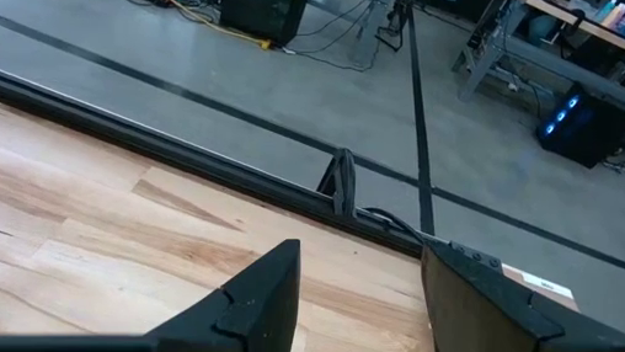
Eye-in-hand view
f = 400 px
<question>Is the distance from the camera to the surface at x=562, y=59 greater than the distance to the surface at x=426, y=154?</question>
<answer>yes</answer>
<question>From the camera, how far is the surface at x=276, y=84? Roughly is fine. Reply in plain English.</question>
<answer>Close to 240 centimetres.</answer>
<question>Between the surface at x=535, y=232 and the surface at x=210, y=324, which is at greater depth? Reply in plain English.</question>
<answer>The surface at x=535, y=232 is the more distant one.</answer>
